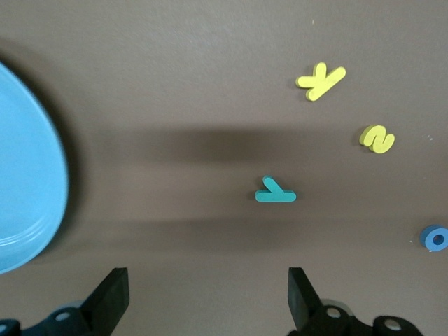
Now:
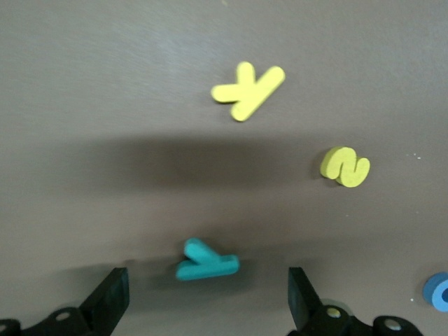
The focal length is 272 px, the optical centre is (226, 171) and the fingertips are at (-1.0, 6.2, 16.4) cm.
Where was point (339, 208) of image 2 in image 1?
[368, 167]
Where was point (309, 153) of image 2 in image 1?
[353, 127]
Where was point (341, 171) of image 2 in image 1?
[374, 141]
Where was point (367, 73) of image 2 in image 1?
[402, 75]
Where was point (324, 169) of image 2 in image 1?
[362, 139]
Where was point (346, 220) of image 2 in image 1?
[372, 177]
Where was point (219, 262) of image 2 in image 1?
[283, 193]
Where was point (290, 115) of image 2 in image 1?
[344, 100]
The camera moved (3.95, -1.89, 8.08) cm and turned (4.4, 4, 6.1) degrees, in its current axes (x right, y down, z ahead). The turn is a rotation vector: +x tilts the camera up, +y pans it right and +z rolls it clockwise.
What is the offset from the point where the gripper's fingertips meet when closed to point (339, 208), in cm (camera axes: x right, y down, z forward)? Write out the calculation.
Match in image 1: (368, 167)
Lens distortion: small
Corrected for the turn = (368, 167) rotated by (-4.4, -4, -6.1) degrees = (345, 174)
Shift in y = 174 - 208 = -34 px
Pixels from centre = 174 - 171 = 3 px
Depth = (focal length * move down - pixels from centre * move ahead) / shift = (272 * (-1.89) - 3 * 8.08) / (-34) = (-514.08 - 24.24) / (-34) = -538.32 / (-34) = 15.8 cm
Right of the camera = (x - centre x) * depth / focal length = (339 - 226) * 15.8 / 272 = 6.6 cm
Down from the camera = (y - centre y) * depth / focal length = (208 - 171) * 15.8 / 272 = 2.1 cm
Offset = (right, down, depth) - fingertips = (6.6, 2.1, 15.8) - (-1.0, 6.2, 16.4) = (7.6, -4.1, -0.6) cm
Between the fingers? no
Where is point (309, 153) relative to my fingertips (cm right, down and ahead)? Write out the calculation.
Match in image 1: (353, 127)
Lens distortion: small, but the point shifts too little to triangulate reliably
Depth by eye ≈ 15.2 cm
Right of the camera = (x - centre x) * depth / focal length = (309 - 226) * 15.2 / 272 = 4.6 cm
Down from the camera = (y - centre y) * depth / focal length = (153 - 171) * 15.2 / 272 = -1.0 cm
Offset = (right, down, depth) - fingertips = (4.6, -1.0, 15.2) - (-1.0, 6.2, 16.4) = (5.6, -7.2, -1.2) cm
Between the fingers? no
